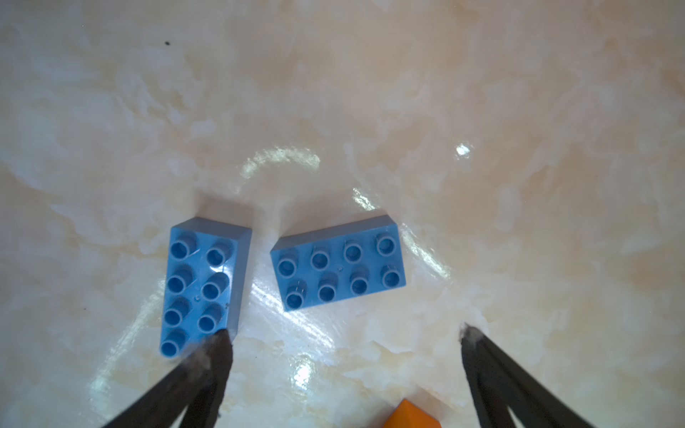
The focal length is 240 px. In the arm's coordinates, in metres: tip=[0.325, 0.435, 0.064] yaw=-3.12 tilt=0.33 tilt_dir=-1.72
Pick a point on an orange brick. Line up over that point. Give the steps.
Orange brick: at (405, 415)
Going straight down, the gripper lands at: (337, 289)
Gap right in the picture ≈ 0.043 m
Gap up in the picture ≈ -0.078 m
Picture right, in the arm's axes = (cos(yaw), sin(yaw)) = (cos(-3.12), sin(-3.12)) = (-1.000, -0.022)
Picture up, in the arm's axes = (-sin(yaw), cos(yaw)) = (0.022, -1.000)
Move = gap right × picture right + gap up × picture up = 0.043 × (-1.000, -0.022) + (-0.078) × (0.022, -1.000) = (-0.045, 0.077) m
New position = tip + move = (0.325, 0.435) + (-0.045, 0.077) = (0.280, 0.512) m
Distance to move = √((-0.045)² + 0.077²) = 0.089 m
Lined up before moving (within 0.02 m)? 0.089 ≥ 0.02, so no
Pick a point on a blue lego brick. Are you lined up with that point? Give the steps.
Blue lego brick: at (341, 262)
Going straight down, the gripper lands at: (337, 289)
Gap right in the picture ≈ 0.000 m
Gap up in the picture ≈ 0.023 m
Picture right, in the arm's axes = (cos(yaw), sin(yaw)) = (cos(-3.12), sin(-3.12)) = (-1.000, -0.022)
Picture up, in the arm's axes = (-sin(yaw), cos(yaw)) = (0.022, -1.000)
Move = gap right × picture right + gap up × picture up = 0.000 × (-1.000, -0.022) + 0.023 × (0.022, -1.000) = (0.001, -0.023) m
New position = tip + move = (0.325, 0.435) + (0.001, -0.023) = (0.326, 0.412) m
Distance to move = √(0.001² + (-0.023)²) = 0.023 m
Lined up (within 0.02 m)? 0.023 ≥ 0.02, so no
